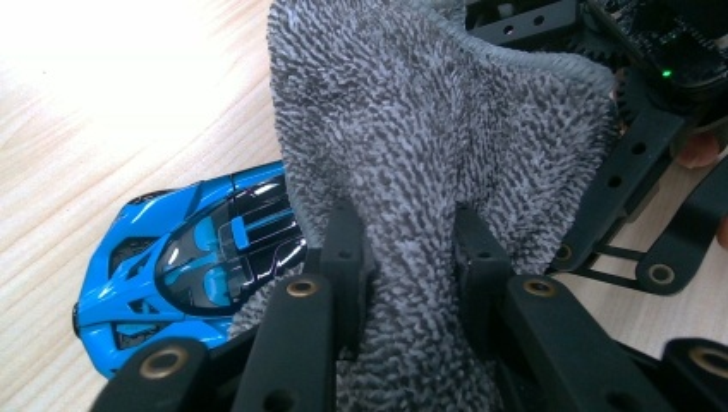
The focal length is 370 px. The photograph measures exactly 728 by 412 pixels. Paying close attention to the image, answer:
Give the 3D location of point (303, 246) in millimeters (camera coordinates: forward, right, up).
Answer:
(102, -16, -11)

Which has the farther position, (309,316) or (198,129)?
(198,129)

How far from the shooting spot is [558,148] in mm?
90

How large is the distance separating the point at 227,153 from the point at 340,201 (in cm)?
10.5

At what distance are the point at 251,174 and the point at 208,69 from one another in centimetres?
9.9

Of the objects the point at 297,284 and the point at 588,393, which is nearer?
the point at 588,393

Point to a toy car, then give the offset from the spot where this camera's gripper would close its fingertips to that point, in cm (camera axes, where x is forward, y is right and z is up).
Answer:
[184, 265], offset (1.0, -6.9, -1.3)

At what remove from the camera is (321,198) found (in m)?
0.096

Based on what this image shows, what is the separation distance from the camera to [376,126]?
8.6cm

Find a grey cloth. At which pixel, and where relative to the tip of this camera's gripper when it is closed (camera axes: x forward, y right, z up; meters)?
[430,129], offset (-0.027, 0.005, 0.024)

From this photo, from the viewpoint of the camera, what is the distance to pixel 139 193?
165 millimetres

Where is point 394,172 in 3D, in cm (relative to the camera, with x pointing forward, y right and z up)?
(8.1, 0.7, 0.7)

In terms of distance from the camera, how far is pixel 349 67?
94 mm

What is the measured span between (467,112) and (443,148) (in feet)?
0.047

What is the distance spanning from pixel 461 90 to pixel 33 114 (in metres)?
0.212

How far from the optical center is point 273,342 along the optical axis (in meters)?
0.056

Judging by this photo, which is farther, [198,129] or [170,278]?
[198,129]

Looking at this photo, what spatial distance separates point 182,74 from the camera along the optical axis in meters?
0.200

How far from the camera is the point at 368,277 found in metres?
0.078
